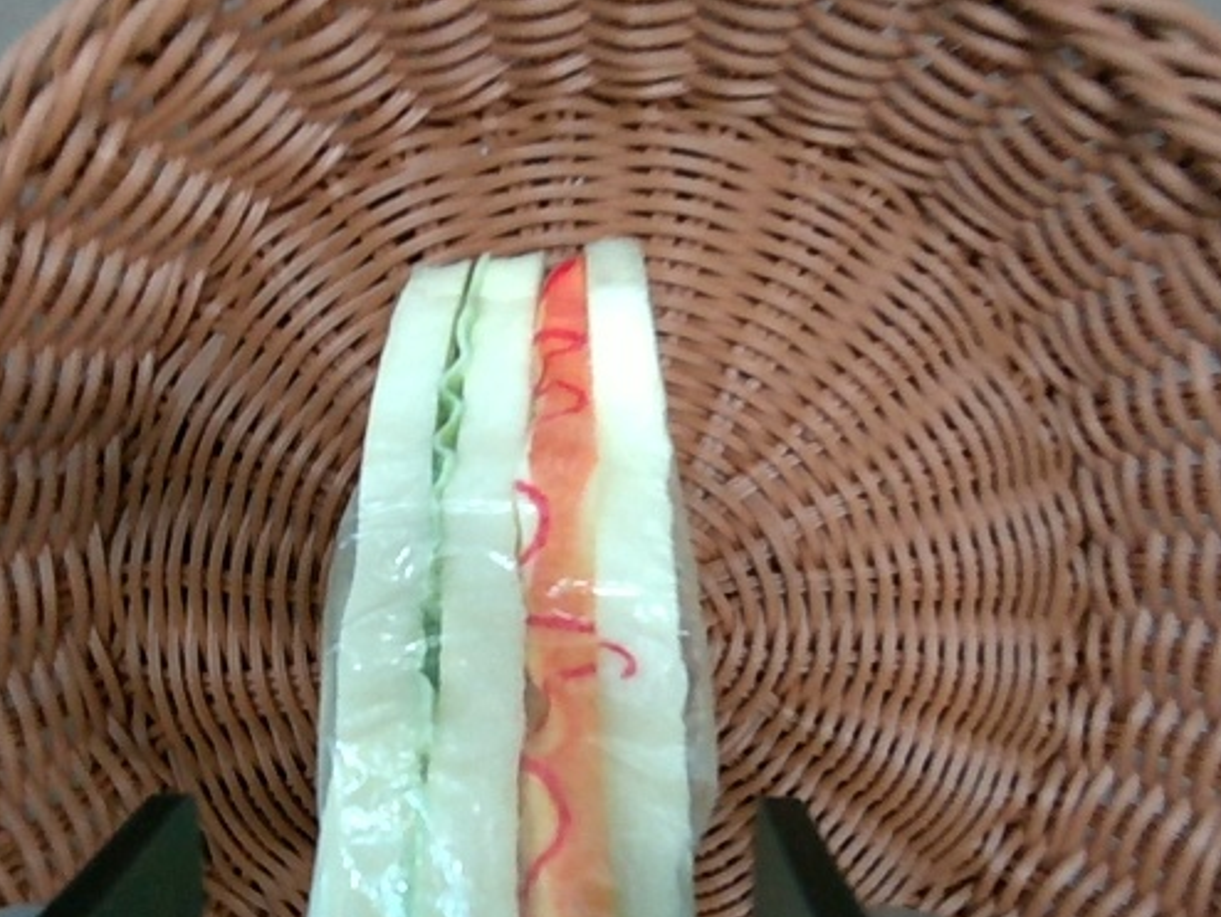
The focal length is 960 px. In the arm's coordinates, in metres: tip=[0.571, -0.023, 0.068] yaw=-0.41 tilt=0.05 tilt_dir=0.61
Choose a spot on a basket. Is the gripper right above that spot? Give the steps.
Basket: pixel (947, 273)
Where the gripper would land: (484, 814)
Error right in the picture ≈ 0.101 m
Error up in the picture ≈ 0.096 m
Picture right, in the arm's axes = (cos(yaw), sin(yaw)) = (cos(-0.41), sin(-0.41)) = (0.917, -0.399)
Picture up, in the arm's axes = (-sin(yaw), cos(yaw)) = (0.399, 0.917)
Move = error right * picture right + error up * picture up = 0.101 * (0.917, -0.399) + 0.096 * (0.399, 0.917) = (0.131, 0.048) m
New position = tip + move = (0.571, -0.023) + (0.131, 0.048) = (0.702, 0.025) m
Length of the move = sqrt(0.131^2 + 0.048^2) = 0.140 m
Lined up (within 0.02 m)? 0.140 >= 0.02, so no
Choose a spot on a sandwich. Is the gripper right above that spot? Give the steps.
Sandwich: pixel (515, 742)
Where the gripper would land: (484, 814)
Error right in the picture ≈ 0.006 m
Error up in the picture ≈ 0.024 m
Picture right, in the arm's axes = (cos(yaw), sin(yaw)) = (cos(-0.41), sin(-0.41)) = (0.917, -0.399)
Picture up, in the arm's axes = (-sin(yaw), cos(yaw)) = (0.399, 0.917)
Move = error right * picture right + error up * picture up = 0.006 * (0.917, -0.399) + 0.024 * (0.399, 0.917) = (0.015, 0.020) m
New position = tip + move = (0.571, -0.023) + (0.015, 0.020) = (0.586, -0.003) m
Length of the move = sqrt(0.015^2 + 0.020^2) = 0.025 m
Lined up (within 0.02 m)? 0.025 >= 0.02, so no
